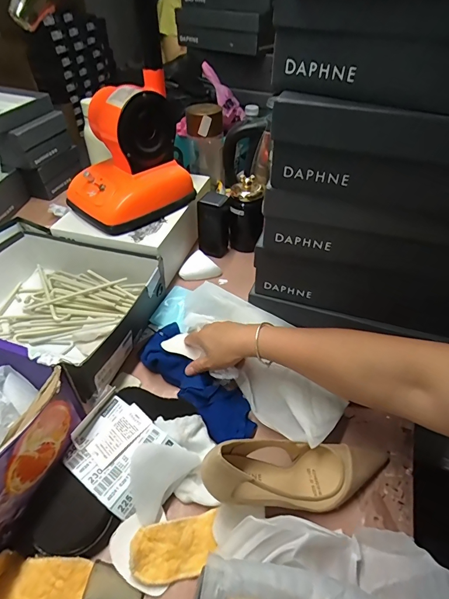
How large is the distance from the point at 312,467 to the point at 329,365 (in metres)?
0.149

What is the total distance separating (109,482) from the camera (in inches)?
16.89

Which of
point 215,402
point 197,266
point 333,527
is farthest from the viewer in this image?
point 197,266

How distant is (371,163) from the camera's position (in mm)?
378

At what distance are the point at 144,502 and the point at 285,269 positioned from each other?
1.144 ft

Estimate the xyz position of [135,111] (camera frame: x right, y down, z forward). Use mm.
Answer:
(-149, -315, 613)

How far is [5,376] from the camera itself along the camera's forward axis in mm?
450

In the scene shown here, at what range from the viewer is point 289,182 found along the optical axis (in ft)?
1.401

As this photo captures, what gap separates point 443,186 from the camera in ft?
1.175

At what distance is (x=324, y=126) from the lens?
14.50 inches

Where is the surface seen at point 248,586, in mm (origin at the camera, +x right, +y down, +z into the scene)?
(20, 237, 301)

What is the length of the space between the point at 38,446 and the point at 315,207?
0.423 metres

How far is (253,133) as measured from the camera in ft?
2.635

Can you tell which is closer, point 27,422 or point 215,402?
point 27,422

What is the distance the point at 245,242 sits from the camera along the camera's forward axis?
31.45 inches

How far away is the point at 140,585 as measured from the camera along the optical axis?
382 mm

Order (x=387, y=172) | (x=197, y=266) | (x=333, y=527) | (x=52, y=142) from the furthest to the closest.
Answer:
(x=52, y=142) > (x=197, y=266) > (x=333, y=527) > (x=387, y=172)

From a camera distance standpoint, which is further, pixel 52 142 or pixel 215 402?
pixel 52 142

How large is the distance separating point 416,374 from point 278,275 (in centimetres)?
24.0

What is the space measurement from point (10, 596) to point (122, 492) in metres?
0.137

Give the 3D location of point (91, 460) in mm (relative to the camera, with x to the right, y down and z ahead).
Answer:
(-164, 198, 448)

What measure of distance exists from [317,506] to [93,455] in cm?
27.8

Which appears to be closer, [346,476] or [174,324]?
[346,476]
